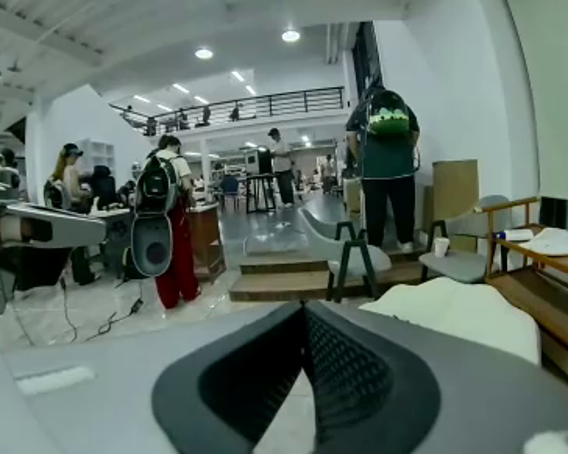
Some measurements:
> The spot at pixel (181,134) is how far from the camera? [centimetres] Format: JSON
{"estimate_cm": 454.0}
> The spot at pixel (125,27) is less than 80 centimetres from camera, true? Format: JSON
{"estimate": false}
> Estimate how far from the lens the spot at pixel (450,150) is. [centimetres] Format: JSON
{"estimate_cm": 167.1}
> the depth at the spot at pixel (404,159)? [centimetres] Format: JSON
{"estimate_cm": 174.6}
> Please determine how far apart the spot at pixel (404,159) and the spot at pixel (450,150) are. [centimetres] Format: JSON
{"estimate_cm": 44.2}
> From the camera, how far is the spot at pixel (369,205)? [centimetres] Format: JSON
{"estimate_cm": 199.1}
